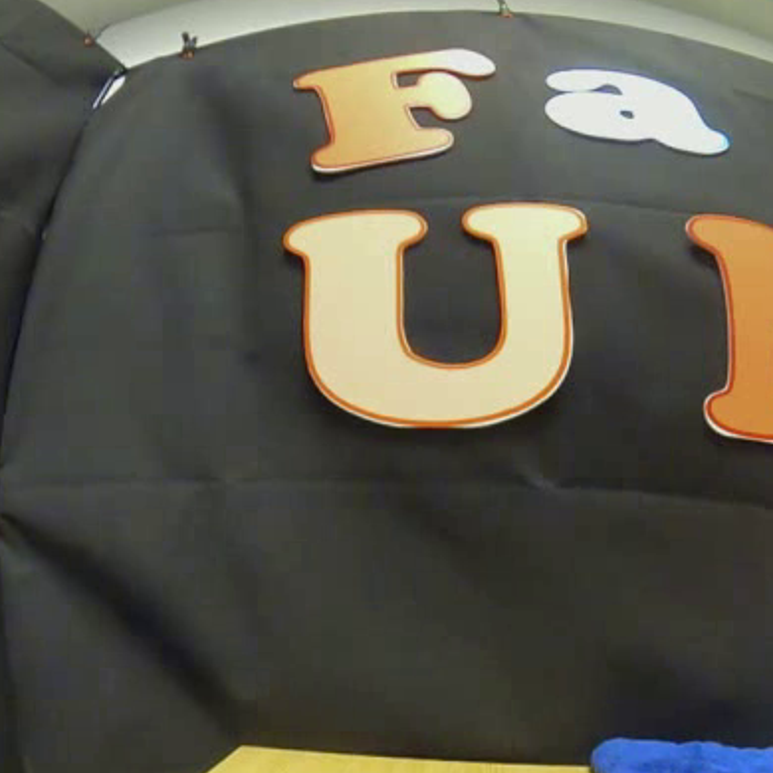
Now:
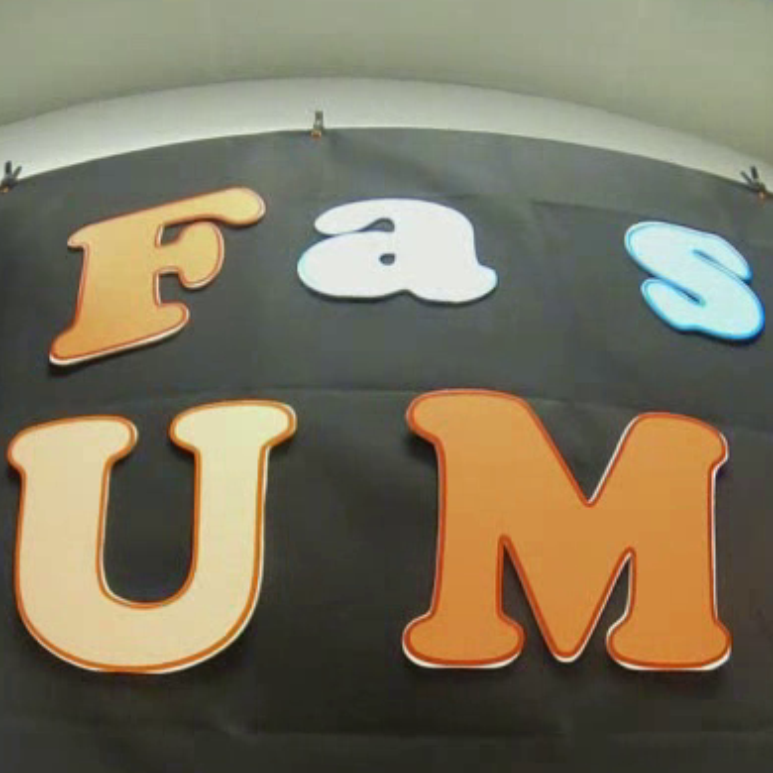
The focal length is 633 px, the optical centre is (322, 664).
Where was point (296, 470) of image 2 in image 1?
[590, 262]
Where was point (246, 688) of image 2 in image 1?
[556, 447]
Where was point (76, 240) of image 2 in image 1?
[302, 83]
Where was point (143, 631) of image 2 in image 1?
[452, 388]
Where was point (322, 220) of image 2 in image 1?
[552, 80]
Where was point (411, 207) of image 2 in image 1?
[628, 78]
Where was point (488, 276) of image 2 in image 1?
[720, 138]
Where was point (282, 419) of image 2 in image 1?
[573, 219]
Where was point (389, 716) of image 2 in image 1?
[692, 481]
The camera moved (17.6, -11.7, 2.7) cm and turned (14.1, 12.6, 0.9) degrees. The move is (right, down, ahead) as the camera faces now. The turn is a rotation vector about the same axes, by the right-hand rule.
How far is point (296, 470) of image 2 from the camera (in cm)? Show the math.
In image 1: (590, 262)
Lens distortion: too large to triangulate
Estimated depth ~ 62.4 cm
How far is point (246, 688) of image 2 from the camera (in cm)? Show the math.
In image 1: (556, 447)
Lens distortion: too large to triangulate
Estimated depth ~ 62.9 cm
